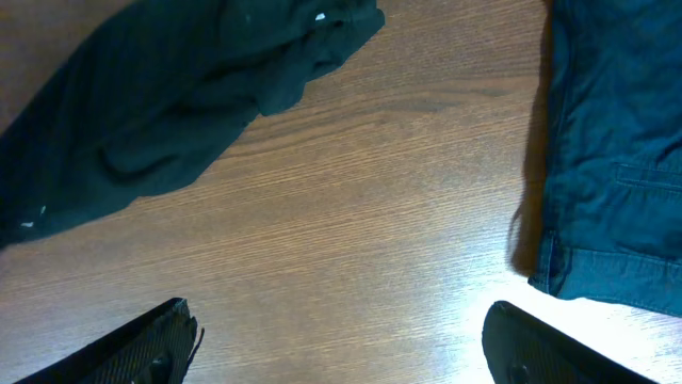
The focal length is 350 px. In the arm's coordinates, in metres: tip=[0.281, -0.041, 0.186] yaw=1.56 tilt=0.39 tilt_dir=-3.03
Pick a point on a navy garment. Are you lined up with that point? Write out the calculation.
Navy garment: pixel (610, 260)
Going straight down, the gripper lands at: (350, 222)
Gap right in the image ≈ 0.190 m
Gap up in the image ≈ -0.020 m
Image right, in the arm's axes = (cos(yaw), sin(yaw)) = (cos(1.56), sin(1.56)) = (0.011, 1.000)
Image up, in the arm's axes = (-sin(yaw), cos(yaw)) = (-1.000, 0.011)
Move = gap right × image right + gap up × image up = 0.190 × (0.011, 1.000) + (-0.020) × (-1.000, 0.011) = (0.022, 0.190) m
New position = tip + move = (0.281, -0.041) + (0.022, 0.190) = (0.303, 0.149) m
Length of the move = √(0.022² + 0.190²) = 0.191 m
Lined up (within 0.02 m)? 0.191 ≥ 0.02, so no
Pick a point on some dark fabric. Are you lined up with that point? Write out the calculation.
Dark fabric: pixel (188, 65)
Going straight down, the gripper lands at: (350, 222)
Gap right in the image ≈ -0.130 m
Gap up in the image ≈ 0.126 m
Image right, in the arm's axes = (cos(yaw), sin(yaw)) = (cos(1.56), sin(1.56)) = (0.011, 1.000)
Image up, in the arm's axes = (-sin(yaw), cos(yaw)) = (-1.000, 0.011)
Move = gap right × image right + gap up × image up = -0.130 × (0.011, 1.000) + 0.126 × (-1.000, 0.011) = (-0.127, -0.129) m
New position = tip + move = (0.281, -0.041) + (-0.127, -0.129) = (0.154, -0.170) m
Length of the move = √((-0.127)² + (-0.129)²) = 0.181 m
Lined up (within 0.02 m)? 0.181 ≥ 0.02, so no
